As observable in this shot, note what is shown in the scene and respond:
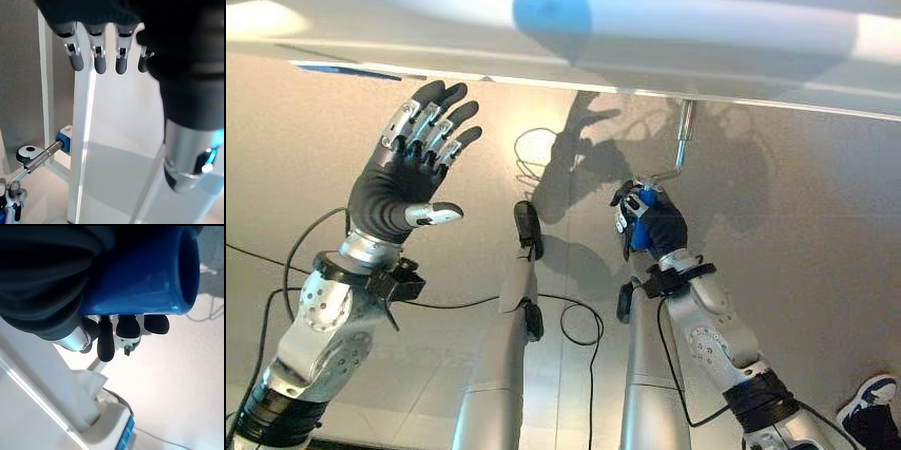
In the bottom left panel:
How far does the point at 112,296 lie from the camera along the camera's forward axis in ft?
0.246

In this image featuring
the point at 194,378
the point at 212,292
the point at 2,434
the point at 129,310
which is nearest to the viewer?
the point at 129,310

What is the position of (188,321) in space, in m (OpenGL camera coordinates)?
(0.278, 0.060, -0.552)

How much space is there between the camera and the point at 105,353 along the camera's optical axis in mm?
133

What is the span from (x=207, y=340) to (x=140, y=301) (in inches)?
23.51

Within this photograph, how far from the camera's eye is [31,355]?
0.558ft

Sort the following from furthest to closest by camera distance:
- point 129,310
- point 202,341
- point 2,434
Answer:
point 202,341
point 2,434
point 129,310

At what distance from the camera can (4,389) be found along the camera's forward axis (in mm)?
140

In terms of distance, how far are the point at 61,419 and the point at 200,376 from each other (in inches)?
25.77

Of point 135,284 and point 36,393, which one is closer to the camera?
point 135,284

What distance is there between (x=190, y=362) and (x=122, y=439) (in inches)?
17.87

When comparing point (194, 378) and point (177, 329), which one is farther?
point (194, 378)

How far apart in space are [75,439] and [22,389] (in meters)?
0.121

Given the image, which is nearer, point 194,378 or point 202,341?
point 202,341

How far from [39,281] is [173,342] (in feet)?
2.116

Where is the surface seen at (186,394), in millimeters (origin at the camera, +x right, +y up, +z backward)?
(385, -293, -757)

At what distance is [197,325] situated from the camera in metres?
0.546

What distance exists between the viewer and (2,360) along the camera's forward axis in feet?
0.444

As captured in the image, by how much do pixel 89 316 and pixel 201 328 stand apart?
0.548 m

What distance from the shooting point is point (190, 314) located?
53.5 centimetres

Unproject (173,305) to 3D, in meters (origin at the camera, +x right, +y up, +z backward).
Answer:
(0.025, 0.013, -0.062)

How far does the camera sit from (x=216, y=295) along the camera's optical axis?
18.48 inches

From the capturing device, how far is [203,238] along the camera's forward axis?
0.411 meters
